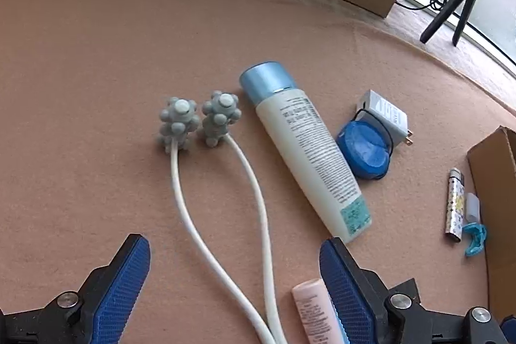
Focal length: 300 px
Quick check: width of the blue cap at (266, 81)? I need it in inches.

1.4 inches

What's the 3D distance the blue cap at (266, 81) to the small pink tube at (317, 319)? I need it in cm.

16.4 centimetres

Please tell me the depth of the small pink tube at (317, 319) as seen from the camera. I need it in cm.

15.7 centimetres

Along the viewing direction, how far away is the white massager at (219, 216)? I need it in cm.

18.9 centimetres

